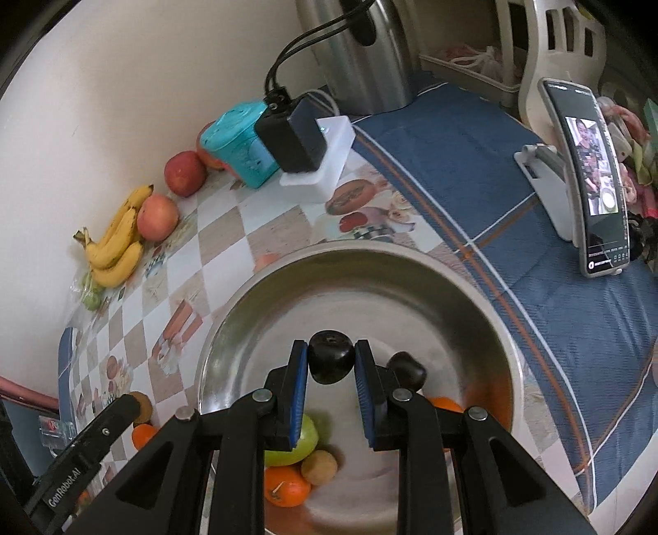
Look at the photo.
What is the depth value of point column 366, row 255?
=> 171 mm
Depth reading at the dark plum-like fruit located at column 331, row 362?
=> 113 mm
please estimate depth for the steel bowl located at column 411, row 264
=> 156 mm
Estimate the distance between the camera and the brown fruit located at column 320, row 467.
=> 133 mm
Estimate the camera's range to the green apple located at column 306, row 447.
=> 138 mm
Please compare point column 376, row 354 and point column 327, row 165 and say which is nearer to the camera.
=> point column 376, row 354
